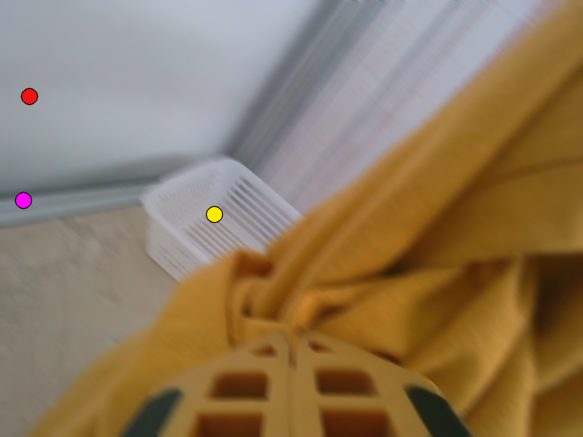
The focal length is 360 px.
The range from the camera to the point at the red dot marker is 43.5 cm.
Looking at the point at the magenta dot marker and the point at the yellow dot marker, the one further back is the point at the yellow dot marker.
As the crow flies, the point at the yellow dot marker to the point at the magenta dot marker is 30.0 cm.
